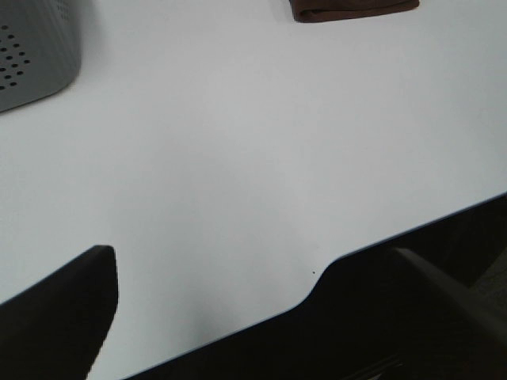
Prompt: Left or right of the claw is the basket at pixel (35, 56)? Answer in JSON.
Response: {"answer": "left"}

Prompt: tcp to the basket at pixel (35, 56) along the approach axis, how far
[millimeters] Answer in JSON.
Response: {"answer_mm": 265}

